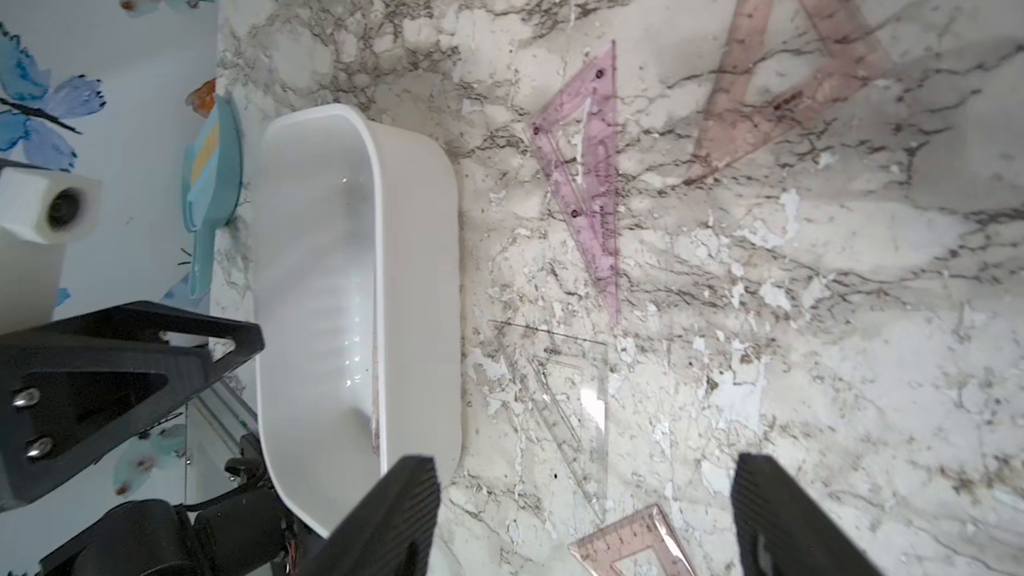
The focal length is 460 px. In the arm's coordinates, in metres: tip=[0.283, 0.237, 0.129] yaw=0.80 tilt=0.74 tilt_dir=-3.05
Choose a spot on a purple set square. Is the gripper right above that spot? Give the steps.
Purple set square: at (589, 186)
Going straight down, the gripper lands at: (743, 349)
Offset right in the picture ~ -0.077 m
Offset up in the picture ~ 0.068 m
Picture right, in the arm's axes = (cos(yaw), sin(yaw)) = (cos(0.80), sin(0.80)) = (0.697, 0.717)
Picture up, in the arm's axes = (-sin(yaw), cos(yaw)) = (-0.717, 0.697)
Move = offset right * picture right + offset up * picture up = -0.077 * (0.697, 0.717) + 0.068 * (-0.717, 0.697) = (-0.102, -0.008) m
Target = tip + move = (0.283, 0.237) + (-0.102, -0.008) = (0.181, 0.229) m
Length of the move = sqrt((-0.102)**2 + (-0.008)**2) = 0.102 m
Lined up (within 0.02 m)? 0.102 >= 0.02, so no
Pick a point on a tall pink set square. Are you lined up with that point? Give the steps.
Tall pink set square: at (788, 49)
Going straight down, the gripper lands at: (743, 349)
Offset right in the picture ~ 0.017 m
Offset up in the picture ~ 0.116 m
Picture right, in the arm's axes = (cos(yaw), sin(yaw)) = (cos(0.80), sin(0.80)) = (0.697, 0.717)
Picture up, in the arm's axes = (-sin(yaw), cos(yaw)) = (-0.717, 0.697)
Move = offset right * picture right + offset up * picture up = 0.017 * (0.697, 0.717) + 0.116 * (-0.717, 0.697) = (-0.071, 0.093) m
Target = tip + move = (0.283, 0.237) + (-0.071, 0.093) = (0.212, 0.330) m
Length of the move = sqrt((-0.071)**2 + 0.093**2) = 0.117 m
Lined up (within 0.02 m)? 0.117 >= 0.02, so no
